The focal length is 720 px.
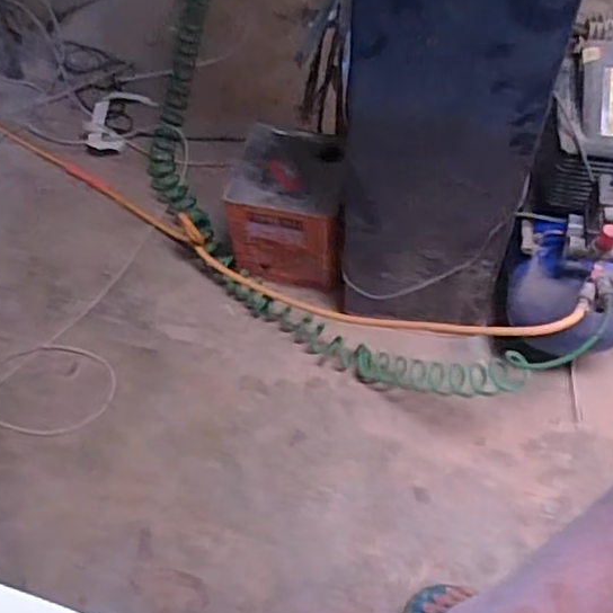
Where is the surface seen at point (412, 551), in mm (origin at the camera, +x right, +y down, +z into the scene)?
(194, 445, 1335)

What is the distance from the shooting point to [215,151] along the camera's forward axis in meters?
1.887

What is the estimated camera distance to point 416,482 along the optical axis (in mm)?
1406

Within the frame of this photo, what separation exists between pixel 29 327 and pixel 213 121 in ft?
2.408

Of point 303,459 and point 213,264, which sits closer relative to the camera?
point 303,459

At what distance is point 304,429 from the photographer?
4.849ft

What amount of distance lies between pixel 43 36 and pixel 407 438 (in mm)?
1592

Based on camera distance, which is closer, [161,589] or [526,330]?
[526,330]

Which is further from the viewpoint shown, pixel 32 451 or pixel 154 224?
pixel 154 224

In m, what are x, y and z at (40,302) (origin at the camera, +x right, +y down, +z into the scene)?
(-0.608, -0.010, 1.667)

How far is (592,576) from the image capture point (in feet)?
1.136

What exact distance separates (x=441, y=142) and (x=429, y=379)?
513 millimetres

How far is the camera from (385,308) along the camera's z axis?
1.489m

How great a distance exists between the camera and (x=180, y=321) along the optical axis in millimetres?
1629

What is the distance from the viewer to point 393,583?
1.304m

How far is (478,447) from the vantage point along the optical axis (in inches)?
56.65

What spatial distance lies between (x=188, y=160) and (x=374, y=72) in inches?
37.05

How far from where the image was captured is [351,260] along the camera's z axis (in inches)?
55.46

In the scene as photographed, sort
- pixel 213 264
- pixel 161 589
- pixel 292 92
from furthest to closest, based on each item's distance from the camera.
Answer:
pixel 292 92, pixel 213 264, pixel 161 589

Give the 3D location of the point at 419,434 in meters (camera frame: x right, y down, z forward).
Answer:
(0.227, 0.255, 1.458)

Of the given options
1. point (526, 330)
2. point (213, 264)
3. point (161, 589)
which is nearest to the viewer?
point (526, 330)

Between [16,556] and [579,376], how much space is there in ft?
3.727

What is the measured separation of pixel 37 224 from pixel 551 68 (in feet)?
4.195
